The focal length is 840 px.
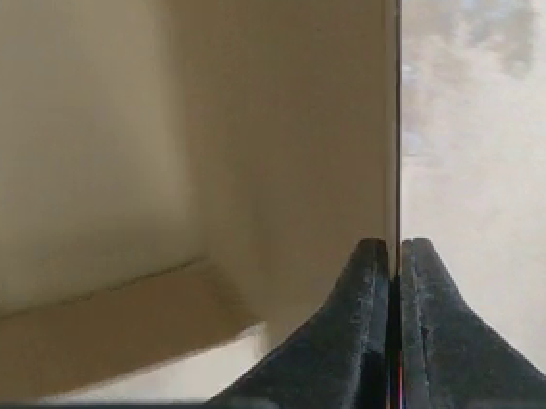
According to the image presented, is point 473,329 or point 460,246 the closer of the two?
point 473,329

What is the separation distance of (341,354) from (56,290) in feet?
0.777

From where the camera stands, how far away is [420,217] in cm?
37.9

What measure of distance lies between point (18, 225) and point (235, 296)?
0.251 ft

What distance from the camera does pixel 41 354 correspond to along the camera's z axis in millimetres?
295

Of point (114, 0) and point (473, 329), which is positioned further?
point (114, 0)

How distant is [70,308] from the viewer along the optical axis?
0.310 meters

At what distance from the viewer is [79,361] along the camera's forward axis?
0.957 ft

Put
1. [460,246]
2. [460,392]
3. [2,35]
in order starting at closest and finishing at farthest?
[460,392] < [2,35] < [460,246]

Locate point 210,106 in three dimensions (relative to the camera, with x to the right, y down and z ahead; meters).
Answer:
(-0.019, -0.032, 0.275)

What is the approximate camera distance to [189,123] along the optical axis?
0.972 feet

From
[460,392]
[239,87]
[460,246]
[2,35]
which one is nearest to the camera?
[460,392]

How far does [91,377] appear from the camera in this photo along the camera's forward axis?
28.7 centimetres

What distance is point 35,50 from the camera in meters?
0.277

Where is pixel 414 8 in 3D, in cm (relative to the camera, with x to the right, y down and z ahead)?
(5.8, -8.0, 33.4)

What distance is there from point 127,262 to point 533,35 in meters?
0.203

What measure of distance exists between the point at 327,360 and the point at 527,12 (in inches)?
12.24

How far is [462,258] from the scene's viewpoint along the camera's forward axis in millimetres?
402

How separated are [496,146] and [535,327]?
0.401 ft

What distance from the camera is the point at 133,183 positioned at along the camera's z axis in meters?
0.310

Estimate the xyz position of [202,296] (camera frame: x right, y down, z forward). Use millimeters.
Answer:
(-24, 33, 309)
